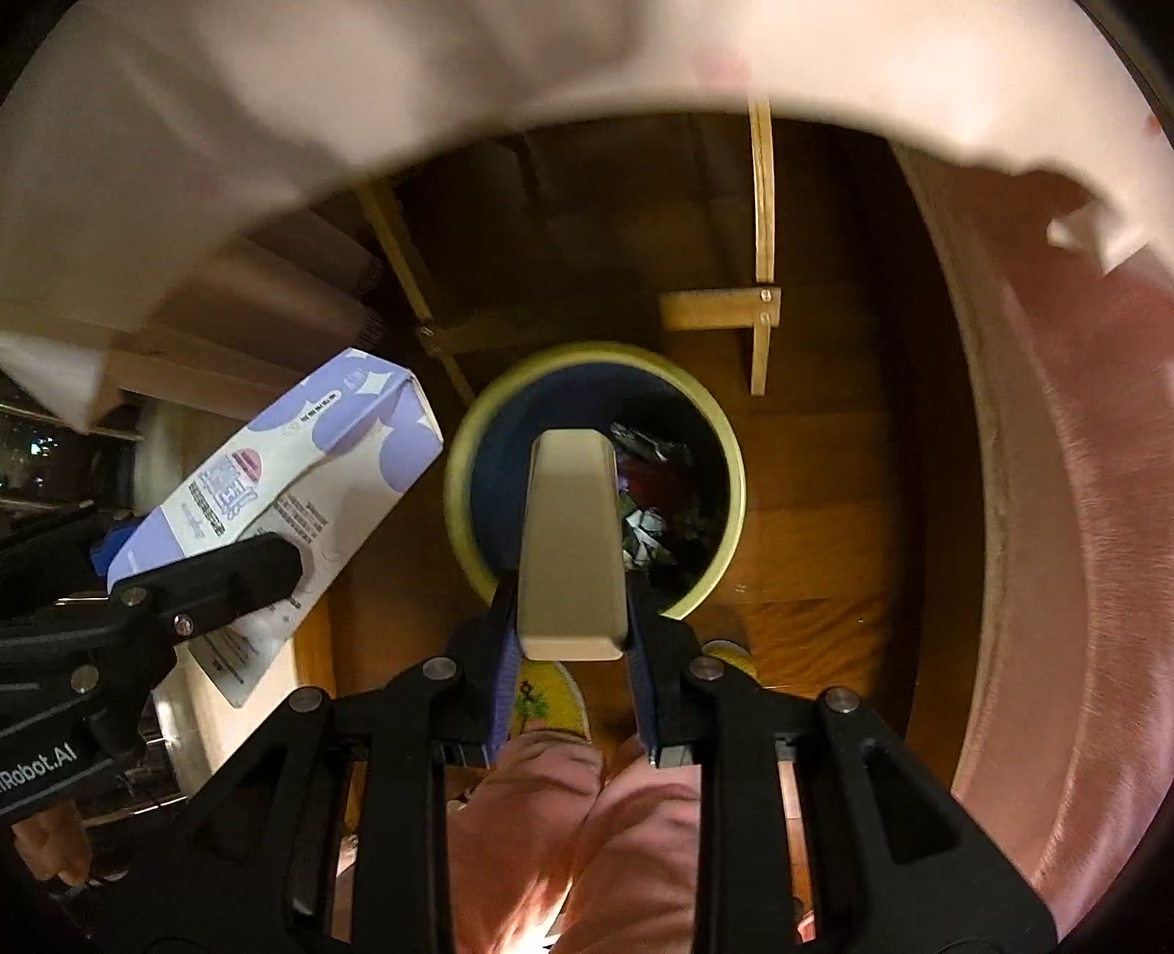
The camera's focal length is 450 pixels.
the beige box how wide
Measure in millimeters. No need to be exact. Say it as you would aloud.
Twenty-six millimetres
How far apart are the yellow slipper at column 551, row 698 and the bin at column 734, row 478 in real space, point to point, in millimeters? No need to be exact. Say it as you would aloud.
Three hundred eighty-four millimetres
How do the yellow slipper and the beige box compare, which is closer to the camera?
The beige box
